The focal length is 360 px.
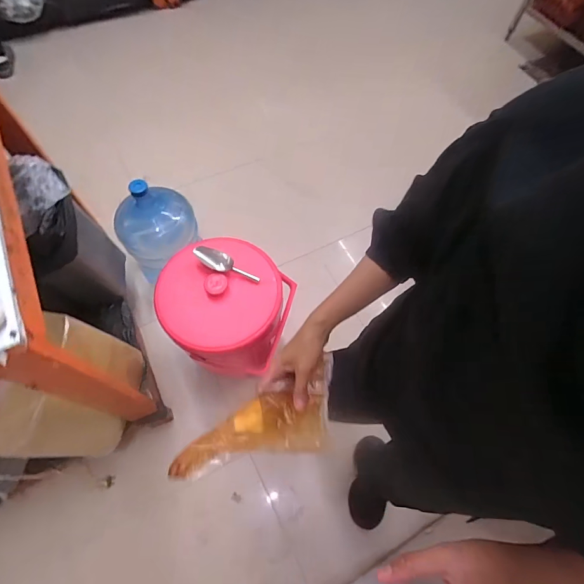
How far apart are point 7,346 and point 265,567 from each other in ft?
3.084

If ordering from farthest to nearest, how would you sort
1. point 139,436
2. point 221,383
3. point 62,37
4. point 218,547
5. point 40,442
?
point 62,37, point 221,383, point 139,436, point 218,547, point 40,442

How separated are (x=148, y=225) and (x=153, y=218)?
0.086 feet

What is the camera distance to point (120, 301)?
3.992 ft

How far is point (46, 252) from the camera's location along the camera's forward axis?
94.2 centimetres

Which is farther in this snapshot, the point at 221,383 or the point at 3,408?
the point at 221,383

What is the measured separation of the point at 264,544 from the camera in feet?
3.487

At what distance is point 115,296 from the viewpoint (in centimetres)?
120.2

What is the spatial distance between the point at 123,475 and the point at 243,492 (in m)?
0.374

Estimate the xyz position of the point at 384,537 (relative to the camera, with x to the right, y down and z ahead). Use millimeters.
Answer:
(276, 734, 1079)

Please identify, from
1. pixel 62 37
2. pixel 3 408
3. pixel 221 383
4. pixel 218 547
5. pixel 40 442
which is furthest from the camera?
pixel 62 37

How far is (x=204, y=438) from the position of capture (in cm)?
43.1

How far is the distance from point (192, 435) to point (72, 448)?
401 millimetres

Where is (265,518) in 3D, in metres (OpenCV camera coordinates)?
(-0.083, 0.696, 1.106)

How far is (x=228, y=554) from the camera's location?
40.32 inches

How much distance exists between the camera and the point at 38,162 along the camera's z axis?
879mm

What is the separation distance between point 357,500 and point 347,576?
20.0 cm

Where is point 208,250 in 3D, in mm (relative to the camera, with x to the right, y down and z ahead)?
(-219, -109, 944)

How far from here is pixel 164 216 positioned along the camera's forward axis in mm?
1167

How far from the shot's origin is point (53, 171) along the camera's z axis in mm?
884

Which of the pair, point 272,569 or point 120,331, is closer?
point 272,569

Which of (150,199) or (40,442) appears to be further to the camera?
(150,199)

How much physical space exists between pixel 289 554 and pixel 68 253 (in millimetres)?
1067
